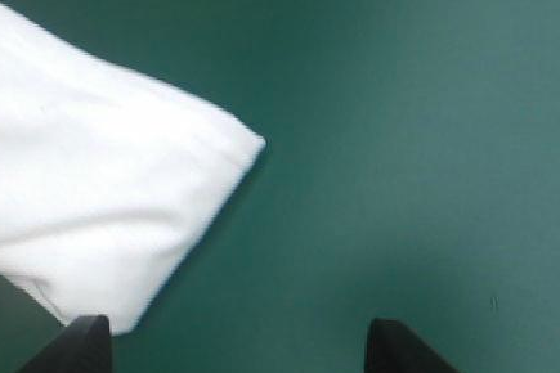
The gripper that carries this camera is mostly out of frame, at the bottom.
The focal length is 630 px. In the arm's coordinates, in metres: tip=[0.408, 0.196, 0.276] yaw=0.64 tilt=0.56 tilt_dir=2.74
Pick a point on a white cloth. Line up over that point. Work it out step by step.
White cloth: at (70, 172)
Where the gripper would land: (350, 308)
Error right in the picture: about -0.138 m
Error up in the picture: about 0.064 m
Picture right, in the arm's axes = (cos(yaw), sin(yaw)) = (cos(0.64), sin(0.64)) = (0.802, 0.597)
Picture up, in the arm's axes = (-sin(yaw), cos(yaw)) = (-0.597, 0.802)
Move = error right * picture right + error up * picture up = -0.138 * (0.802, 0.597) + 0.064 * (-0.597, 0.802) = (-0.149, -0.031) m
Target = tip + move = (0.408, 0.196) + (-0.149, -0.031) = (0.259, 0.165) m
Distance to move = sqrt((-0.149)^2 + (-0.031)^2) = 0.152 m
Lined up before the move (within 0.02 m)? 0.152 >= 0.02, so no
